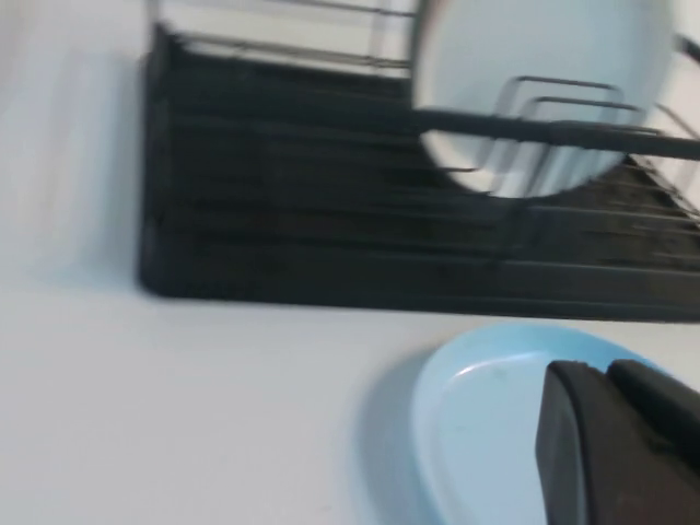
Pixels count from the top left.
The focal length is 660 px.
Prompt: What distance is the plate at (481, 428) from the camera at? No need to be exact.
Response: About 13 inches.

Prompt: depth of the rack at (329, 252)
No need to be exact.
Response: 16 inches or so.

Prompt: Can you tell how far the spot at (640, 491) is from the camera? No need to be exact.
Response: Approximately 3 inches.

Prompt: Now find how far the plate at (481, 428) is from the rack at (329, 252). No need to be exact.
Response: 6 inches or so.

